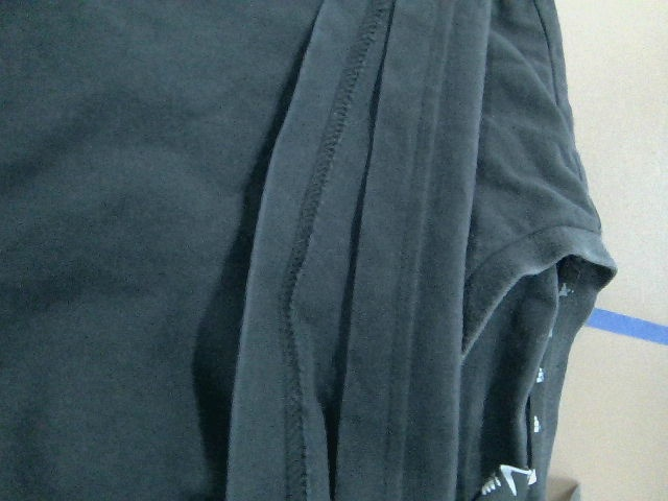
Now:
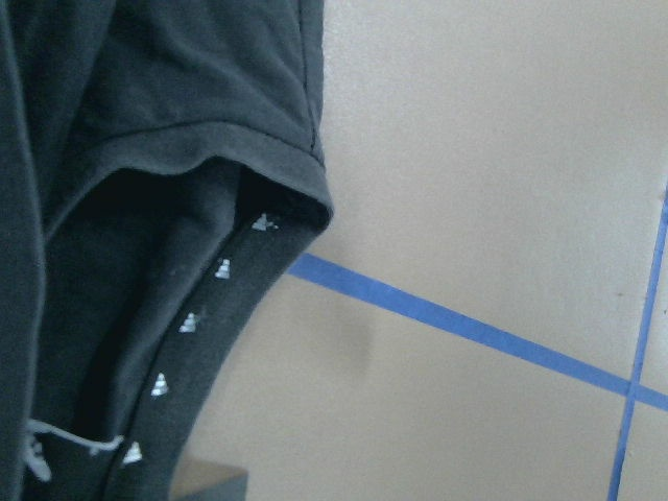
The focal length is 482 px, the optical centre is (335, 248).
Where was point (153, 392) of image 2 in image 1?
[535, 431]
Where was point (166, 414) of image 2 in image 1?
[542, 446]
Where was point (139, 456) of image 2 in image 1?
[535, 479]
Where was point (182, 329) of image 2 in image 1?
[537, 380]
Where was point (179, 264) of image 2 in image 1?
[536, 334]
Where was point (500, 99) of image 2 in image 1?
out of view
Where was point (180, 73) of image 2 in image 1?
[516, 194]
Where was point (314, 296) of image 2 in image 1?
[595, 340]
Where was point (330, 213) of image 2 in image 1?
[613, 276]
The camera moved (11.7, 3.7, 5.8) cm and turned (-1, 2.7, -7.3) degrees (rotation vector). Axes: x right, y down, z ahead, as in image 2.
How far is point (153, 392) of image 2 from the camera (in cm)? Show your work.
Same point in image 1: (535, 431)
Lens distortion: small
With the camera's turn undone = (535, 431) rotated by (1, -2.7, 7.3) degrees = (484, 440)
Parallax in x = 484 − 153 = 331 px
Pixels from centre = 484 − 335 = 149 px
Depth = (focal length × move right − pixels from centre × move ahead) / parallax = (482 × 11.7 − 149 × 5.8) / 331 = (5639.4 − 864.2) / 331 = 4775.2 / 331 = 14.4 cm
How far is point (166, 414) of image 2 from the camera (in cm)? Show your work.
Same point in image 1: (542, 446)
Lens distortion: small
With the camera's turn undone = (542, 446) rotated by (1, -2.7, 7.3) degrees = (489, 455)
Parallax in x = 489 − 166 = 323 px
Pixels from centre = 489 − 335 = 154 px
Depth = (focal length × move right − pixels from centre × move ahead) / parallax = (482 × 11.7 − 154 × 5.8) / 323 = (5639.4 − 893.2) / 323 = 4746.2 / 323 = 14.7 cm
